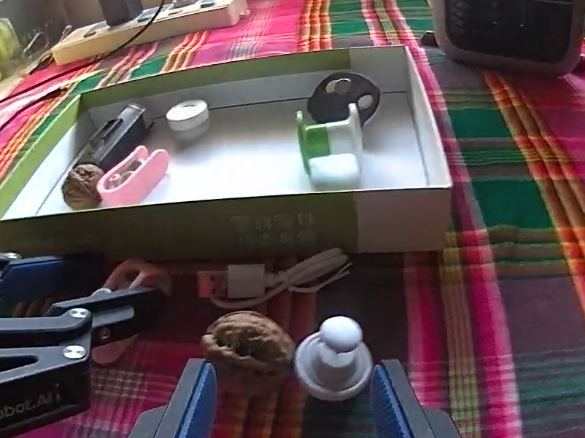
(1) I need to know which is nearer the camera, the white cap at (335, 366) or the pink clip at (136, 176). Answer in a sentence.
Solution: Between the white cap at (335, 366) and the pink clip at (136, 176), the one that comes first in depth is the white cap.
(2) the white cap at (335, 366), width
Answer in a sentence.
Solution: Side to side, the width of the white cap at (335, 366) is about 2.5 cm.
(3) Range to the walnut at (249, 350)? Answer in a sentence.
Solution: From the lens, the walnut at (249, 350) is about 14.3 cm away.
